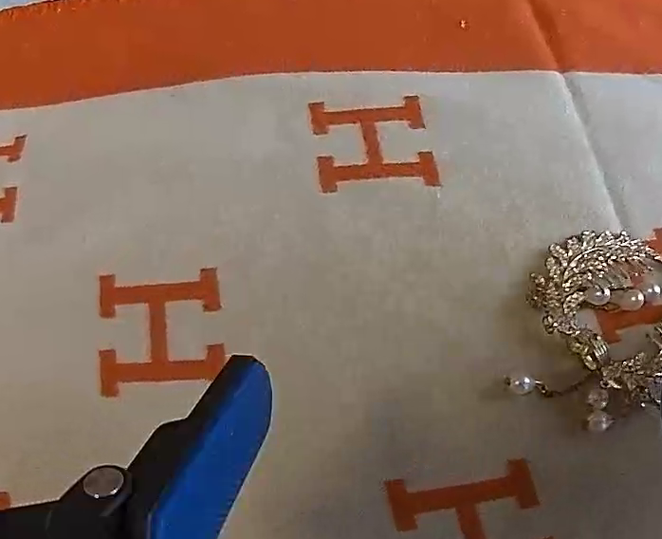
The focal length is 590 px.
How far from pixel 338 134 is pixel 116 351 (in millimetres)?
118

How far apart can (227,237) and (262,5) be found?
0.410 ft

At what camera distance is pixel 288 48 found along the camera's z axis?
9.75 inches

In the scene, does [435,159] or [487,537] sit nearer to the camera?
[487,537]

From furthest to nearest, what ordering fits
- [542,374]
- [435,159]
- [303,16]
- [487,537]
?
[303,16]
[435,159]
[542,374]
[487,537]

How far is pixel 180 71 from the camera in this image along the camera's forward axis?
0.797 feet

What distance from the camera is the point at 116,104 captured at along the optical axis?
236mm

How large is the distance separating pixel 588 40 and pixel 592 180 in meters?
0.089

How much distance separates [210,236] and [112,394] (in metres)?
0.066

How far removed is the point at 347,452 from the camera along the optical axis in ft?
0.579

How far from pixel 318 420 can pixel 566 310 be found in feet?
0.301

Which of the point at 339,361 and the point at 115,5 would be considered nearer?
the point at 339,361

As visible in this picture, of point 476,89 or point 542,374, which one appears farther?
point 476,89

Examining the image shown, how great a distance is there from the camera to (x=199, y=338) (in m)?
0.193

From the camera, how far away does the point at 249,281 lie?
20.1 centimetres

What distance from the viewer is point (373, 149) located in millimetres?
224

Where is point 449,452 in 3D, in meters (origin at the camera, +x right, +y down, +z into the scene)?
(0.035, 0.058, 0.175)

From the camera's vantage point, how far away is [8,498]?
0.168 meters

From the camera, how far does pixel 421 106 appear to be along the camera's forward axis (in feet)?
0.764

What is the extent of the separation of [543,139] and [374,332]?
0.361 ft

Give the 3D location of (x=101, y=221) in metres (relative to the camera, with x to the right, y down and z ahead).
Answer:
(-0.089, -0.016, 0.212)

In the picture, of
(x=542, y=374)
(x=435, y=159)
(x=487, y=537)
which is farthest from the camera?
(x=435, y=159)

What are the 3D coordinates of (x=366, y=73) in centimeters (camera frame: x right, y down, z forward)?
(1.4, -8.4, 24.1)
